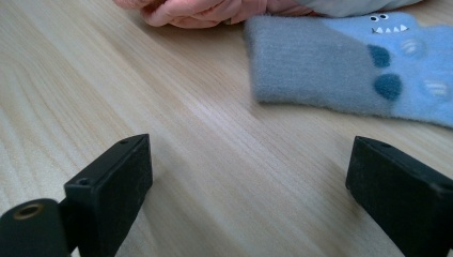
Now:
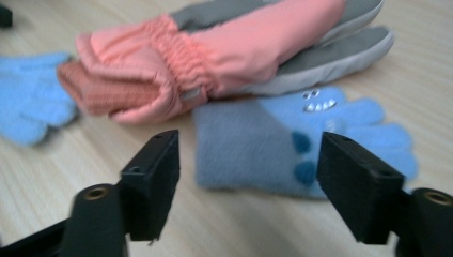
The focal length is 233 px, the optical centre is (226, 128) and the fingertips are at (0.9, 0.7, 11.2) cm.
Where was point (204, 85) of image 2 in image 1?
out of view
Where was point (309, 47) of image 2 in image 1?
out of view
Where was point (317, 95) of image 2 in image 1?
[387, 19]
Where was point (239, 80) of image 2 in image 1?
out of view
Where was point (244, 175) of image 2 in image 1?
[313, 84]
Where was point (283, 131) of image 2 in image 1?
[357, 43]
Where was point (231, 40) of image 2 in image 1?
out of view
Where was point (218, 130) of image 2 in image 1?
[281, 36]
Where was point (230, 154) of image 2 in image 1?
[296, 61]
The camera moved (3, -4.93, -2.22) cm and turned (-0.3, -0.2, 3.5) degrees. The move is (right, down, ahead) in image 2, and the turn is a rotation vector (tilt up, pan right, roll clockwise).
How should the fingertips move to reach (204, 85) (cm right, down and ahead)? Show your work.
Same point in image 1: out of view, so can't triangulate
Depth by eye: about 14.0 cm
Right of the camera = (x - centre x) * depth / focal length = (204 - 226) * 14.0 / 233 = -1.3 cm
Down from the camera = (y - centre y) * depth / focal length = (85 - 128) * 14.0 / 233 = -2.6 cm
From the fingertips = (right, down, depth) - fingertips = (-1.3, -2.6, 14.0) - (0.9, 0.7, 11.2) = (-2.2, -3.3, 2.8) cm
Between the fingers? no
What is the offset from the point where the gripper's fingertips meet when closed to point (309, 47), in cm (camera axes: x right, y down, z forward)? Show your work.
Same point in image 1: out of view, so can't triangulate
Depth by eye: about 15.8 cm
Right of the camera = (x - centre x) * depth / focal length = (309 - 226) * 15.8 / 233 = 5.6 cm
Down from the camera = (y - centre y) * depth / focal length = (47 - 128) * 15.8 / 233 = -5.5 cm
From the fingertips = (right, down, depth) - fingertips = (5.6, -5.5, 15.8) - (0.9, 0.7, 11.2) = (4.7, -6.2, 4.6) cm
Between the fingers? no
